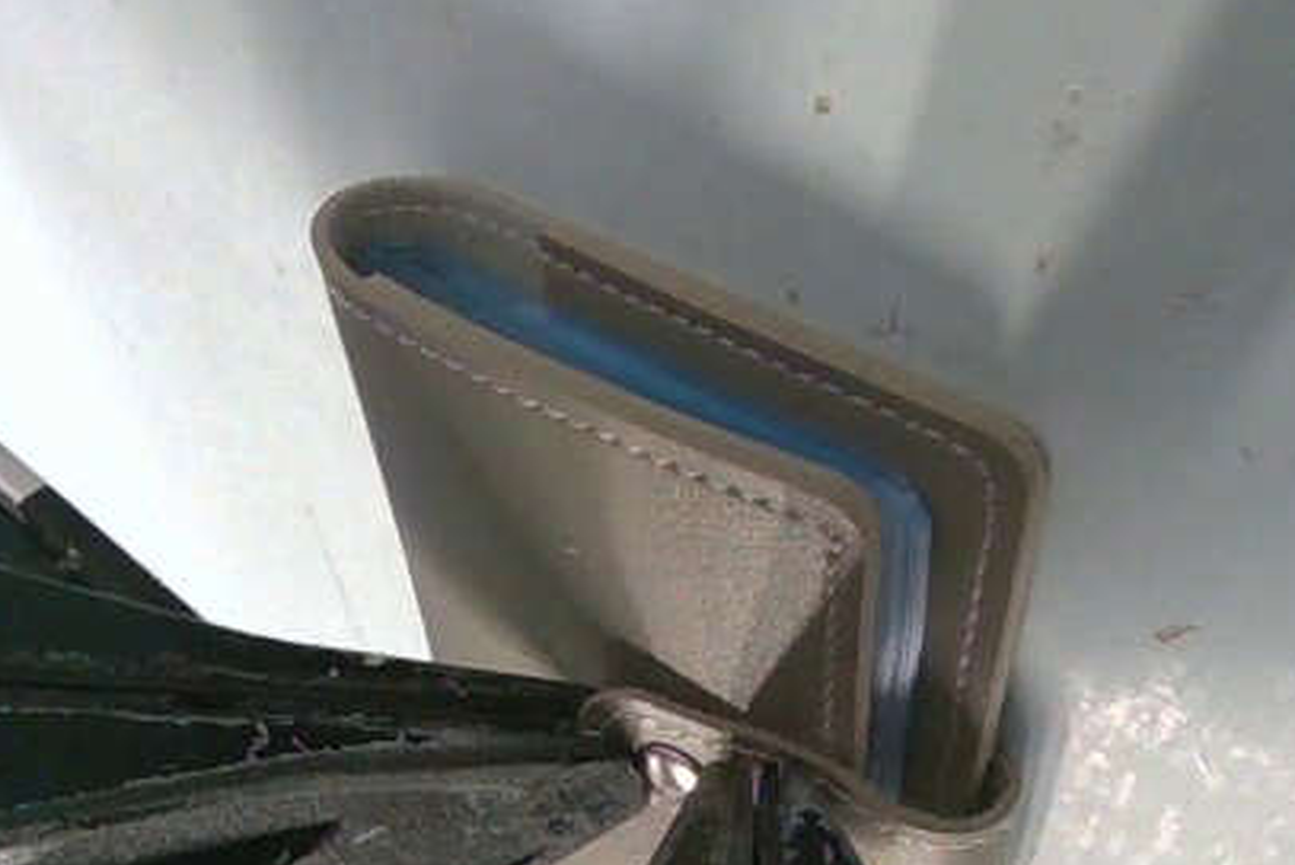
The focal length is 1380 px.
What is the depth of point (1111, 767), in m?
0.134
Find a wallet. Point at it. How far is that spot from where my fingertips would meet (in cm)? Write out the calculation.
Where the fingertips would meet: pixel (759, 790), depth ≈ 14.9 cm
Wallet: pixel (719, 521), depth ≈ 12.6 cm
Forward = object depth − fingertip depth = 12.6 − 14.9 = -2.3 cm
Right of the fingertips ≈ -0.4 cm
Down from the fingertips ≈ -2.7 cm
Total distance = √(forward² + right² + down²) = √((-2.3)² + (-0.4)² + (-2.7)²) = 3.6 cm
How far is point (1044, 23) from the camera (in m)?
0.094
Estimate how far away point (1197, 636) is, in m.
0.117
